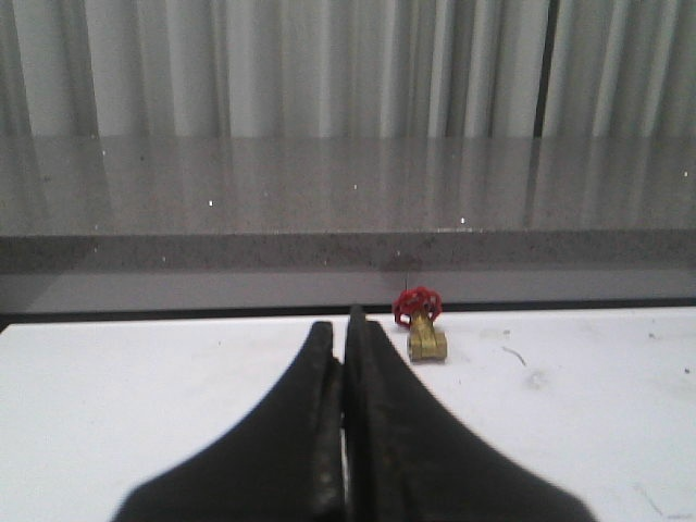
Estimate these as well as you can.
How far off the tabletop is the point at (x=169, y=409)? 0.0 cm
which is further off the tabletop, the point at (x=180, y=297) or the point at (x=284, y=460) the point at (x=284, y=460)
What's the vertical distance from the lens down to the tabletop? 26.8 cm
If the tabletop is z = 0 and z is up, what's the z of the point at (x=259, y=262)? 6.2 cm
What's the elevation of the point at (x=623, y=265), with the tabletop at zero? 5.6 cm
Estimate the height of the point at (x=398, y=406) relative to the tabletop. 21.6 cm
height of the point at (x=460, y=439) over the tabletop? 21.7 cm
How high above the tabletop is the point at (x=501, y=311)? 0.0 cm
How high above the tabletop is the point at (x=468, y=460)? 21.9 cm
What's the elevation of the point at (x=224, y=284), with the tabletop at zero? 3.7 cm
